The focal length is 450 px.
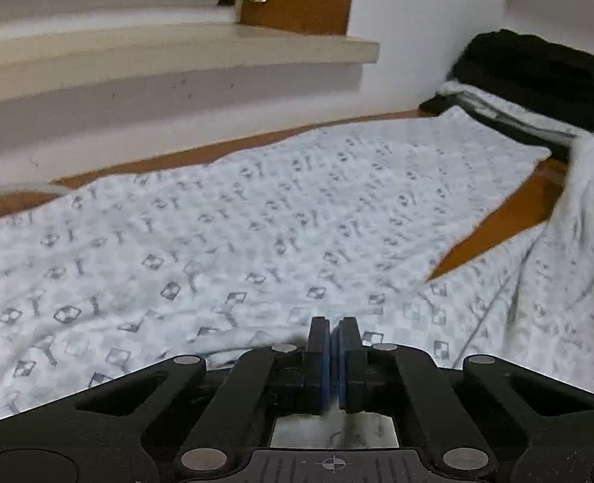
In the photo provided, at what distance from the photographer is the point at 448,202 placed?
385mm

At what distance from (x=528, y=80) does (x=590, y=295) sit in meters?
0.502

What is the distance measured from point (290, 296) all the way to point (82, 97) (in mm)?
240

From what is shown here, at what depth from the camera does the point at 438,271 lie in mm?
287

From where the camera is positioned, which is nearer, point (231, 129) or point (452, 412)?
point (452, 412)

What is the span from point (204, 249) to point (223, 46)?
0.639ft

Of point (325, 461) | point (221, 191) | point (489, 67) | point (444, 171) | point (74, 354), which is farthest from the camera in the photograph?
point (489, 67)

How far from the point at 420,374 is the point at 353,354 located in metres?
0.024

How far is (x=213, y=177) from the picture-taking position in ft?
1.123

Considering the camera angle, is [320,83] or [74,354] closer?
[74,354]

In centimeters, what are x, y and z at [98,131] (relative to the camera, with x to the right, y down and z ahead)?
(-17.1, -9.1, 34.6)

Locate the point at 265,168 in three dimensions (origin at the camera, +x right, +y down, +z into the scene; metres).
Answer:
(-0.026, -0.060, 0.365)

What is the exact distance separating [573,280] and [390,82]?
44.5cm

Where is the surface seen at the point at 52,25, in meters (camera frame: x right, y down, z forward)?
(-0.238, -0.199, 0.340)

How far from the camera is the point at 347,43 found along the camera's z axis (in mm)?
465

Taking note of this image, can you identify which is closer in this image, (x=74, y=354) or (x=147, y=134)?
(x=74, y=354)

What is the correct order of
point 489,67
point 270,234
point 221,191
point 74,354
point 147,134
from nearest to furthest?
point 74,354
point 270,234
point 221,191
point 147,134
point 489,67

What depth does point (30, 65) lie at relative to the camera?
244 mm

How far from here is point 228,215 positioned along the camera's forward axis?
309mm

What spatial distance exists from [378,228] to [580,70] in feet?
1.668

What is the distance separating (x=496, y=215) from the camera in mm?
377

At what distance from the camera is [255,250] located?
0.908 feet

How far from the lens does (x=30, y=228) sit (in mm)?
252
